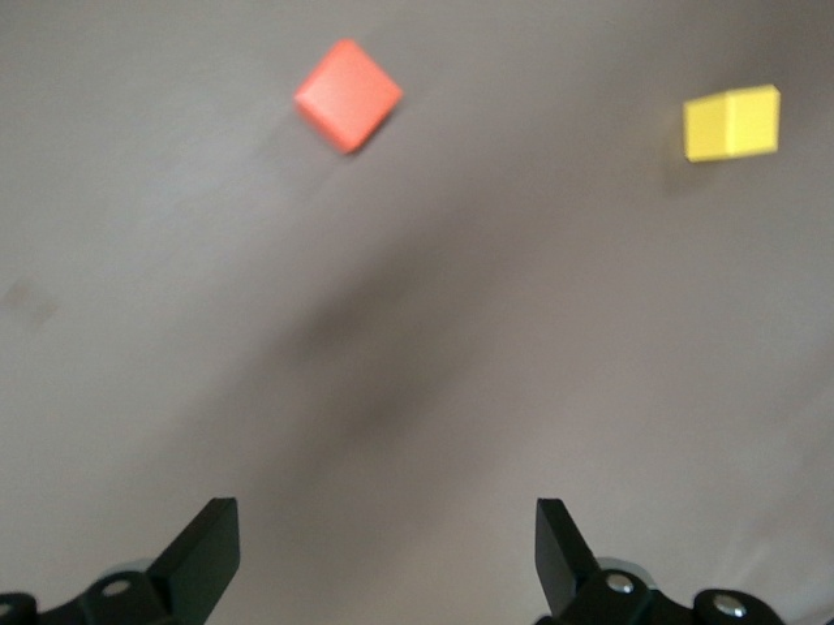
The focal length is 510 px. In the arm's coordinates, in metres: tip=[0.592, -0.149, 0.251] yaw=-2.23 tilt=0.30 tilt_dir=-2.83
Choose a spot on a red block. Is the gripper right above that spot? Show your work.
Red block: at (345, 98)
Spot straight below the gripper: (329, 319)
Error right in the image: about 0.017 m
Error up in the image: about 0.160 m
Image right, in the arm's axes = (cos(yaw), sin(yaw)) = (cos(-2.23), sin(-2.23)) = (-0.612, -0.790)
Image up, in the arm's axes = (-sin(yaw), cos(yaw)) = (0.790, -0.612)
Move = error right * image right + error up * image up = 0.017 * (-0.612, -0.790) + 0.160 * (0.790, -0.612) = (0.116, -0.111) m
Target = tip + move = (0.592, -0.149) + (0.116, -0.111) = (0.708, -0.260) m
Length of the move = sqrt(0.116^2 + (-0.111)^2) = 0.161 m
Lined up (within 0.02 m)? 0.161 >= 0.02, so no
